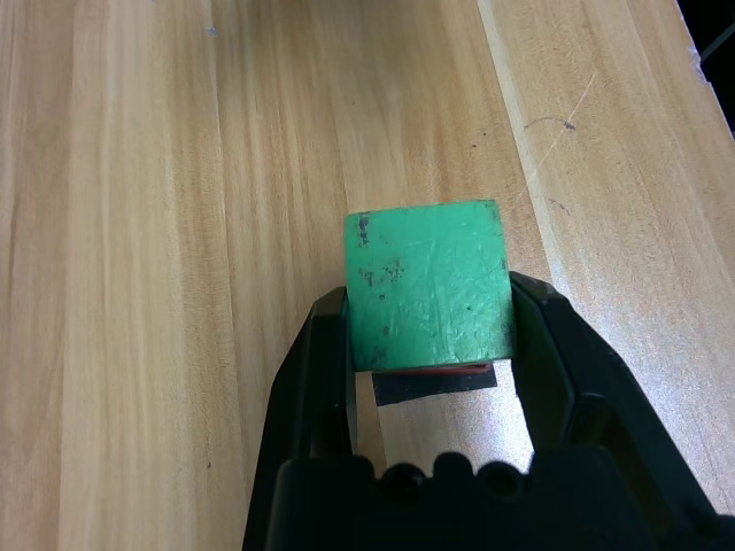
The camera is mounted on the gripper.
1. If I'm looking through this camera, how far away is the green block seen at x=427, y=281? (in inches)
Around 4.3 inches.
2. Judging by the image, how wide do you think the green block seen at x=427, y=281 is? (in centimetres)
Something like 3.9 centimetres.
